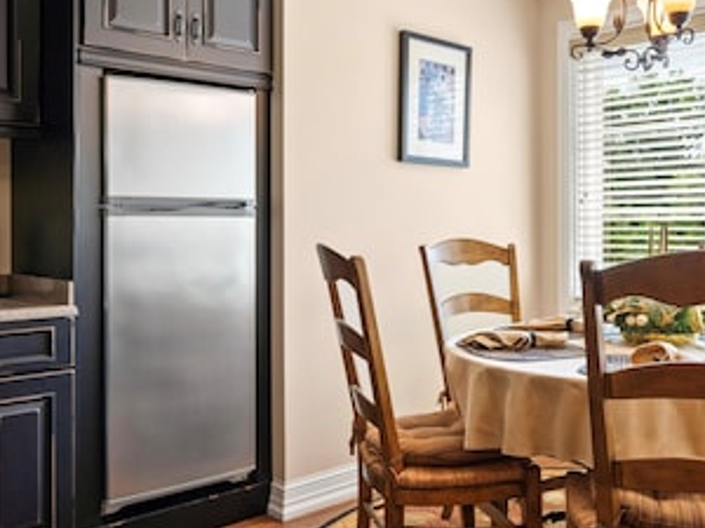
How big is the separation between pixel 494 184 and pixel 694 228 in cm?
107

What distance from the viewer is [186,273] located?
2.97 meters

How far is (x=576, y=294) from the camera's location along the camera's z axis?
4.19 meters

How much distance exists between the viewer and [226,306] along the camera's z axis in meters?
3.09

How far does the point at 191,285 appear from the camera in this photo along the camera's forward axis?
2.98m

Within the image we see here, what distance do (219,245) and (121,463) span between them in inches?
35.1

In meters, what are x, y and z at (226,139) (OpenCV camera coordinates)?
(-0.51, -0.51, 3.05)

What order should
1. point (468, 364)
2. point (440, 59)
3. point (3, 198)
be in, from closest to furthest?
point (468, 364), point (3, 198), point (440, 59)

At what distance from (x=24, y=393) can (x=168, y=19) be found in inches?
57.4

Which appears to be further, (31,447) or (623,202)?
(623,202)

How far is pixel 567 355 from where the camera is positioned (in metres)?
2.20

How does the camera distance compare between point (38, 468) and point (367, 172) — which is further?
point (367, 172)

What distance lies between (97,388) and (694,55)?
321 cm

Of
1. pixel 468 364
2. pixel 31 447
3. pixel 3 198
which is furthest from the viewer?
pixel 3 198

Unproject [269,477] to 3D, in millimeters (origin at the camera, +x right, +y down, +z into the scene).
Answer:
(-349, 907, 3269)

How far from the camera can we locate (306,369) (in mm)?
3304

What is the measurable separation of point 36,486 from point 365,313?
4.58ft

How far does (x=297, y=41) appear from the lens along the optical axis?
321 cm

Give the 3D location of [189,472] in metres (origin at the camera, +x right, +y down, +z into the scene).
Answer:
(-0.63, 0.81, 3.00)

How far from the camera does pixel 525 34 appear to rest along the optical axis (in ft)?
14.1

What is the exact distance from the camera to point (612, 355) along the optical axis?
2.20 m

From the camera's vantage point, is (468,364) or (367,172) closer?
(468,364)

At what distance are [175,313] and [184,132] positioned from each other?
70 centimetres
